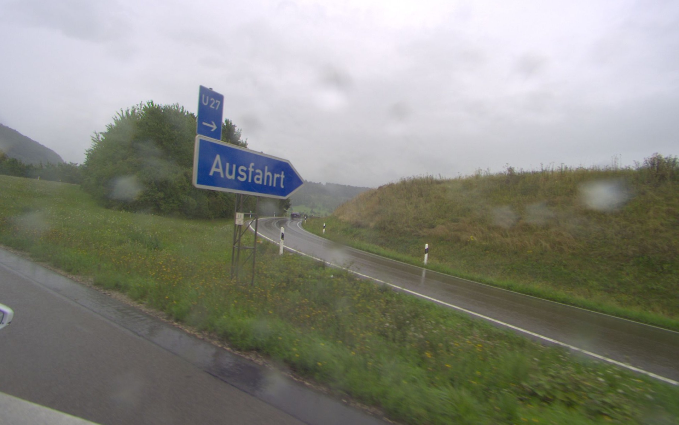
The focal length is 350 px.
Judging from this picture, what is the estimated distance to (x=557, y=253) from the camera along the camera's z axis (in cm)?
1631

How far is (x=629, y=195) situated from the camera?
1784 cm

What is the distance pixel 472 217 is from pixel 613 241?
8.36m

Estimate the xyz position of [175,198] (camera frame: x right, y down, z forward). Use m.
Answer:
(-3.13, -0.43, 6.60)

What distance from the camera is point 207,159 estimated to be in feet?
21.9

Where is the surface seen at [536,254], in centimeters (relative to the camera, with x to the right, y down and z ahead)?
(943, 151, 1683)

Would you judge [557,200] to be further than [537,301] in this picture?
Yes

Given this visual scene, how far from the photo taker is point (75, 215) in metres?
19.3

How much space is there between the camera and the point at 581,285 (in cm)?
1397

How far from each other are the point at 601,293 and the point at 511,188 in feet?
48.5

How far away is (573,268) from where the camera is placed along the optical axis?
15.1 metres

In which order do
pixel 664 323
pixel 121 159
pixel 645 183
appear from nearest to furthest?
pixel 664 323 < pixel 645 183 < pixel 121 159

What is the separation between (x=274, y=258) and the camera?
41.5ft

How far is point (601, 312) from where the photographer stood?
1030cm

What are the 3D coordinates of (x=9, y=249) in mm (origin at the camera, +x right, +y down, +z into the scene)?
(-7600, 602, 7995)

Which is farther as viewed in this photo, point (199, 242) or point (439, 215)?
point (439, 215)

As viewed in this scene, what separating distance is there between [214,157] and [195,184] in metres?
0.66

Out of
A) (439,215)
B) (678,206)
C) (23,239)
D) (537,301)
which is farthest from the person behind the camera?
(439,215)

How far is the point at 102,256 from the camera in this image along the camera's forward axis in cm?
736

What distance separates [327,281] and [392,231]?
1924 centimetres

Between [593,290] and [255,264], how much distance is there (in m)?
12.8

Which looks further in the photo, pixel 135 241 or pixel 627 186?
pixel 627 186

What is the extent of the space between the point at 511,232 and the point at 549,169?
23.8ft
